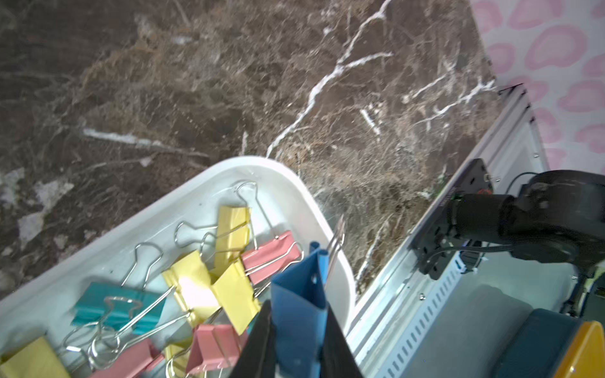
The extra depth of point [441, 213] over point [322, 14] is 7.9 cm.
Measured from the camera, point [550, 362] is 37.7 cm away.
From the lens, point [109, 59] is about 15.9 cm away.
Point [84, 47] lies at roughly 15.3 cm from the camera.
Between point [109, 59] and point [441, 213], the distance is 40.4 cm.
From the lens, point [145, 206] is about 17.0 cm away.
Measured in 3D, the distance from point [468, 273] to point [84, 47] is 53.5 cm.
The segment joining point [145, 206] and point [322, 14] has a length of 25.7 cm.
